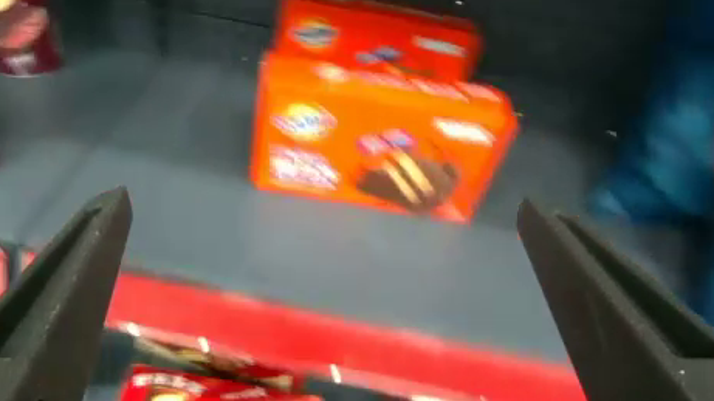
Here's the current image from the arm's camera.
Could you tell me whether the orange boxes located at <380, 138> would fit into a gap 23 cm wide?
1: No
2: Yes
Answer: 2
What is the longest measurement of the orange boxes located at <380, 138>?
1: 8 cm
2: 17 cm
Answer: 2
